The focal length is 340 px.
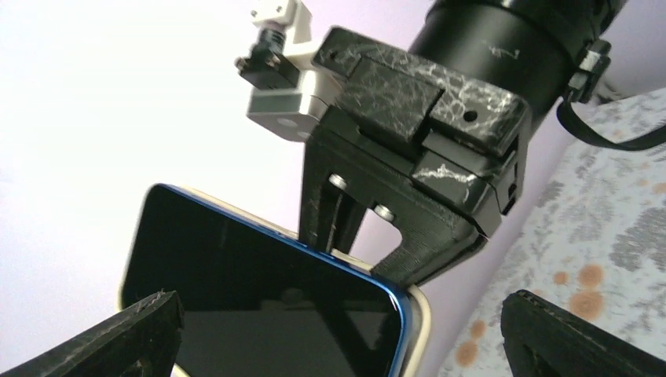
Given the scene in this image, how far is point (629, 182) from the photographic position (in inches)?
18.23

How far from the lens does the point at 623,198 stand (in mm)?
454

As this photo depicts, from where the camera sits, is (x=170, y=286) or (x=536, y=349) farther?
(x=170, y=286)

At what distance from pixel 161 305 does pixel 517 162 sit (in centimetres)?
10.0

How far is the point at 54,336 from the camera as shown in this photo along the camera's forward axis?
0.42m

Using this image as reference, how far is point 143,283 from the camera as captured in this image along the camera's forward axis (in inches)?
6.65

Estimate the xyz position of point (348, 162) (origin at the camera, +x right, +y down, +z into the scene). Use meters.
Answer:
(0.005, -0.008, 0.116)

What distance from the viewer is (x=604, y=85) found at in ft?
2.06

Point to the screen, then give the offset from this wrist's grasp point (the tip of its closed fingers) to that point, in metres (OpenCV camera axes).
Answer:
(259,298), offset (-0.030, 0.007, 0.032)

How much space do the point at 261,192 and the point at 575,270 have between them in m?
0.44

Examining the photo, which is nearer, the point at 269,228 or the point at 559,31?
the point at 559,31

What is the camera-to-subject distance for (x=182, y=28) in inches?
18.75

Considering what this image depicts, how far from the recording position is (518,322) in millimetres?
85

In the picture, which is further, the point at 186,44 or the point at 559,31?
the point at 186,44

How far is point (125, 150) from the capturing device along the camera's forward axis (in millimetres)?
452

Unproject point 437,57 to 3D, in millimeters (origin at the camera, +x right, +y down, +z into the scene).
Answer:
(34, -43, 112)

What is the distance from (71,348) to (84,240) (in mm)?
464

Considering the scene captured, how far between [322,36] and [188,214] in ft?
1.41
